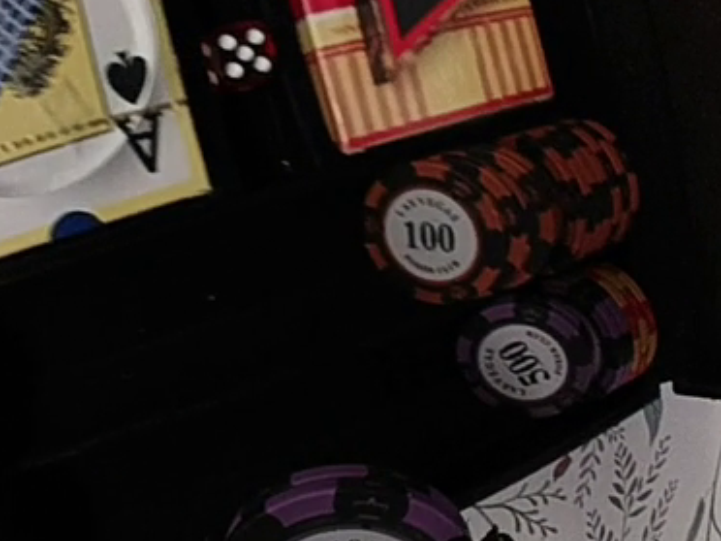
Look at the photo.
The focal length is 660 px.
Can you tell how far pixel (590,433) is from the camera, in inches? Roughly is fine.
7 in
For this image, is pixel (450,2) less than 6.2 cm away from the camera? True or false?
false
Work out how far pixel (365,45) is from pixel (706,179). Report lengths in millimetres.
109 mm
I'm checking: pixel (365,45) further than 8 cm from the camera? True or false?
true
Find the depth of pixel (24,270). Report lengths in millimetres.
133 mm
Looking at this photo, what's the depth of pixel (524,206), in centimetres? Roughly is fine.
16 cm
